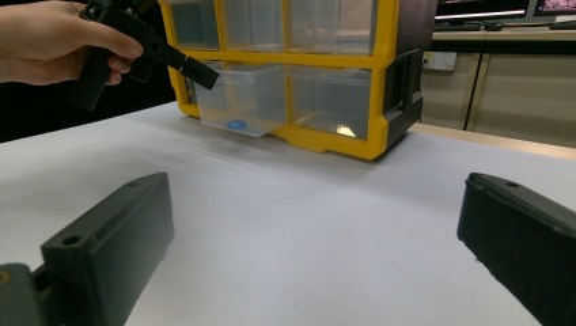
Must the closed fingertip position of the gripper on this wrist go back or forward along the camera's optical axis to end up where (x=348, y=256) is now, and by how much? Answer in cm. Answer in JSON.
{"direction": "forward", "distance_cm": 10.4}

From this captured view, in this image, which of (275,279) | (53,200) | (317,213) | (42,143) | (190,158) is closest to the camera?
(275,279)

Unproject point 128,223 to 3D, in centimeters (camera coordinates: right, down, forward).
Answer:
(-3.6, 1.4, 6.7)

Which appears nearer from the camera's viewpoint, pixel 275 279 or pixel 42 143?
pixel 275 279

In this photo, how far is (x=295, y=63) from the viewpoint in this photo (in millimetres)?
356

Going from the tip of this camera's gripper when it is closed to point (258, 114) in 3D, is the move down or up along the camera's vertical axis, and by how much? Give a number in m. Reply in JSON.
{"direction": "up", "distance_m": 0.065}

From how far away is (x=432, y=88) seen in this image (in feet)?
4.93

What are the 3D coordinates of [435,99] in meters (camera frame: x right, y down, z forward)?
(0.762, -0.324, 1.516)

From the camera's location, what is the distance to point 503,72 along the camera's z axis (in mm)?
1295

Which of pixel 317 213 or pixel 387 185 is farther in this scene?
pixel 387 185

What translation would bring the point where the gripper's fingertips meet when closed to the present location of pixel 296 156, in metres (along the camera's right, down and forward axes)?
(0.003, -0.014, 0.262)

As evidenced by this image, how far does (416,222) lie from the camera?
248 mm

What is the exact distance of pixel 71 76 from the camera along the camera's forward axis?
1.000 feet

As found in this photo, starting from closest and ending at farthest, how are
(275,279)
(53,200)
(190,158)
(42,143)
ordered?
(275,279) < (53,200) < (190,158) < (42,143)

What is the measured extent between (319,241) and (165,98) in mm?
954

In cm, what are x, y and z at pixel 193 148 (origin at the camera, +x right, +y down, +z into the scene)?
(-13.2, -1.9, 41.6)

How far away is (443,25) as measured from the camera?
1630 mm

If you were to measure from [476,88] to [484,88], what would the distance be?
0.03 meters

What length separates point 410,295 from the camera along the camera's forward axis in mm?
183

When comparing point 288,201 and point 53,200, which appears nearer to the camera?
point 288,201

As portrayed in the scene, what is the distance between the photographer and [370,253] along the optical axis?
8.55 inches

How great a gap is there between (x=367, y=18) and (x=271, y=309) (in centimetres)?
27.8

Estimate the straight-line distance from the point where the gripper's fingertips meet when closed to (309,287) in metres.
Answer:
0.11

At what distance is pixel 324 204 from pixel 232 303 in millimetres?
126

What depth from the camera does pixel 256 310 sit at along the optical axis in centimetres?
17.9

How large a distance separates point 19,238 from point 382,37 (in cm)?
37.5

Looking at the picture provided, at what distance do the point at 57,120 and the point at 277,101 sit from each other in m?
0.75
